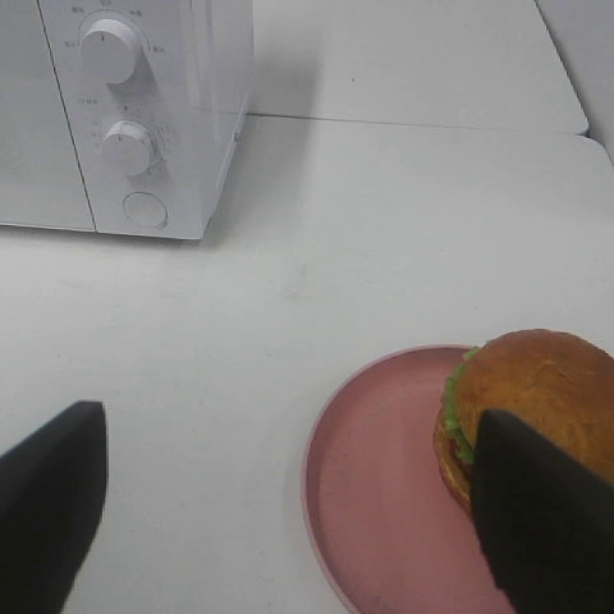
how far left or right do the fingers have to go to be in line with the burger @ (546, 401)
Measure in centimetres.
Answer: right by 12.6
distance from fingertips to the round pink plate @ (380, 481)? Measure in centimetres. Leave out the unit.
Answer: 29.6
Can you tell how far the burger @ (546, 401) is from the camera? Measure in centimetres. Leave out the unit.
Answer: 31.6
